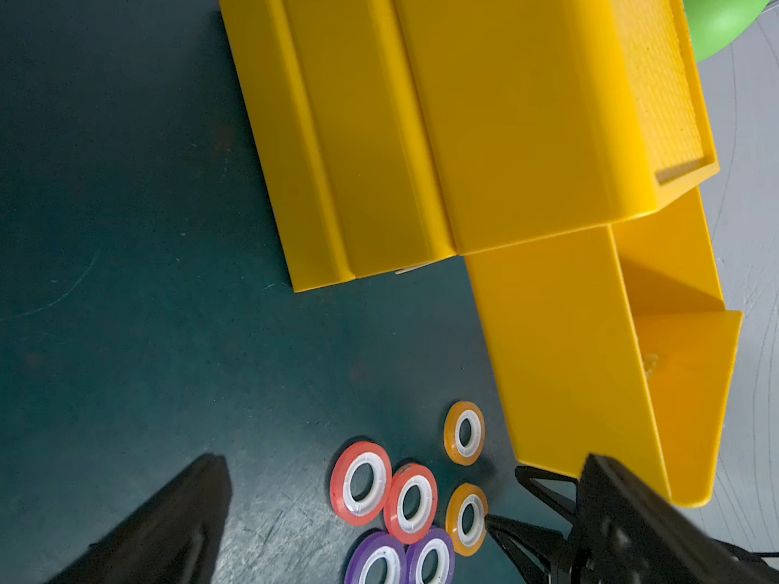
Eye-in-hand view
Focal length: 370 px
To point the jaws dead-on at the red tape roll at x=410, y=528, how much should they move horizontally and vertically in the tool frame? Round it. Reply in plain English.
Pointing the fingers straight at the red tape roll at x=410, y=528 calls for a shift of 0 inches right and 9 inches down.
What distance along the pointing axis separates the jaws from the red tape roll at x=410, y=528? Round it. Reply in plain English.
The red tape roll at x=410, y=528 lies ahead of the gripper tips, along the gripper axis, by 4 inches.
